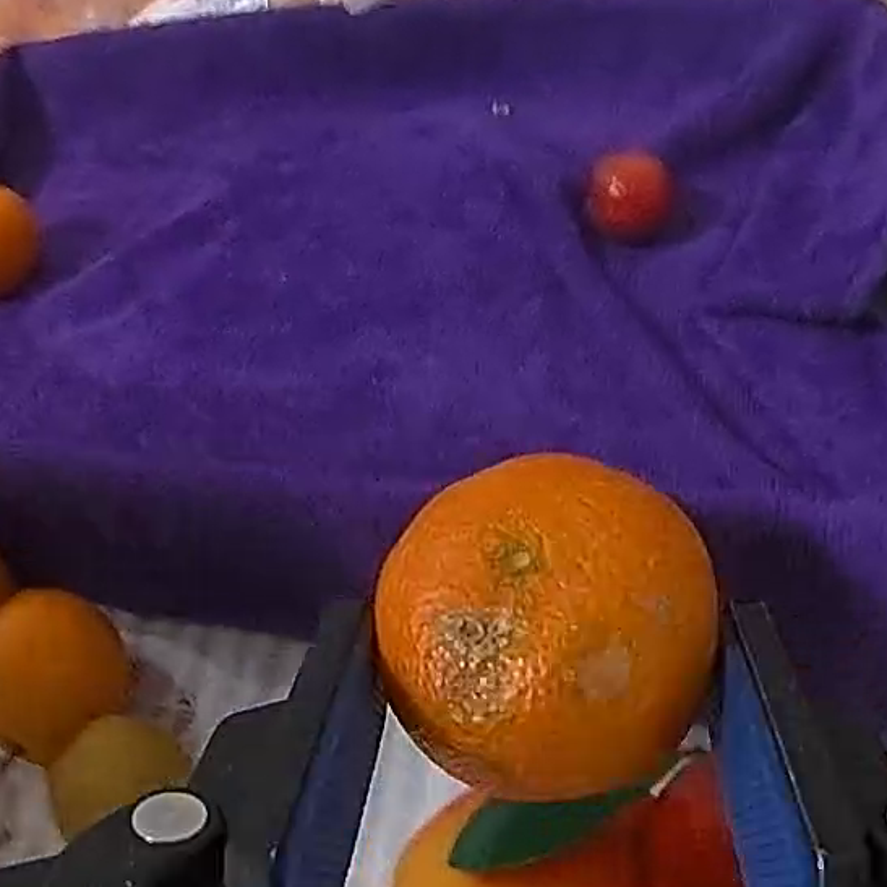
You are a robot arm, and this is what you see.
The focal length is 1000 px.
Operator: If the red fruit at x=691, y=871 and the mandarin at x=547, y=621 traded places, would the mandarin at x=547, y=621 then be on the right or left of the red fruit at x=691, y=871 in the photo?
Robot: right
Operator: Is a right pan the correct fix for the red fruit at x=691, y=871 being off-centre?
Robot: yes
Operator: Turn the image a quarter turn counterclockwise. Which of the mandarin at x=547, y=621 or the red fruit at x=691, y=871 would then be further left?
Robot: the mandarin
